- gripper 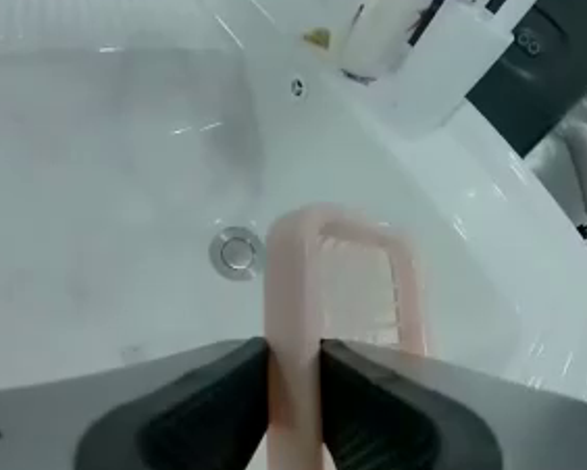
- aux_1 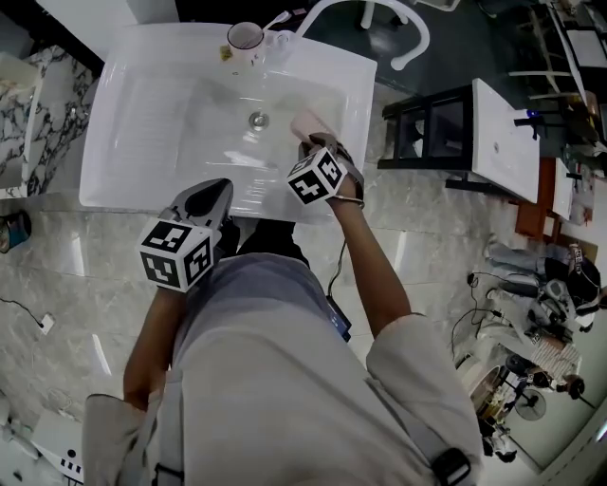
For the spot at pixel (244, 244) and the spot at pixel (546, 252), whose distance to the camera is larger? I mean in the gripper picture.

Of the two, the spot at pixel (244, 244) and the spot at pixel (546, 252), the farther is the spot at pixel (244, 244).

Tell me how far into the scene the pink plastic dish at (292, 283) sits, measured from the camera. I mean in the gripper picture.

The estimated depth of the pink plastic dish at (292, 283) from the camera is 4.5 inches.

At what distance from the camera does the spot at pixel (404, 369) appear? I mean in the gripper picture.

From the lens, the spot at pixel (404, 369) is about 3.4 inches away.

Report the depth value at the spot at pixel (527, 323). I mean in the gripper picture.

Along the camera's viewing axis, the spot at pixel (527, 323) is 7.5 inches out.

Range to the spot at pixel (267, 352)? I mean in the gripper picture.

The estimated depth of the spot at pixel (267, 352) from the camera is 4.4 inches.

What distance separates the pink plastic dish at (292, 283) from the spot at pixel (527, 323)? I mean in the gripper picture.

The distance from the pink plastic dish at (292, 283) to the spot at pixel (527, 323) is 7.4 inches.

